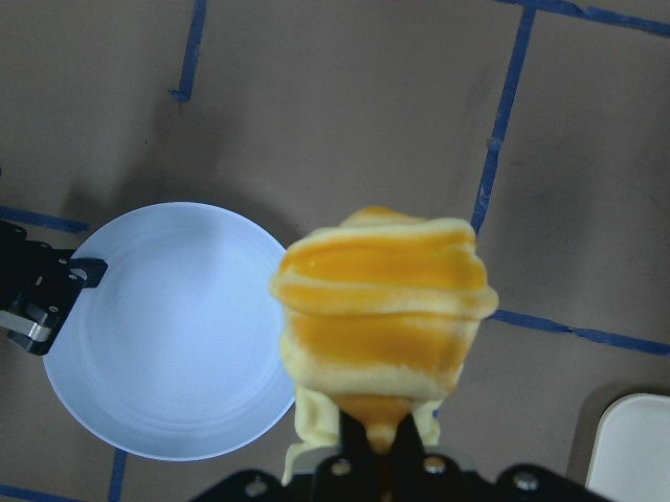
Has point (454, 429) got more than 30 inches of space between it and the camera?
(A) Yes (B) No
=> B
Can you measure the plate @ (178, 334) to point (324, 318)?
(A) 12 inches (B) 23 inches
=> A
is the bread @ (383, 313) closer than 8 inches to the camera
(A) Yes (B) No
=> A
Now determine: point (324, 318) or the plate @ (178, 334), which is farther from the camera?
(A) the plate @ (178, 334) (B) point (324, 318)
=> A
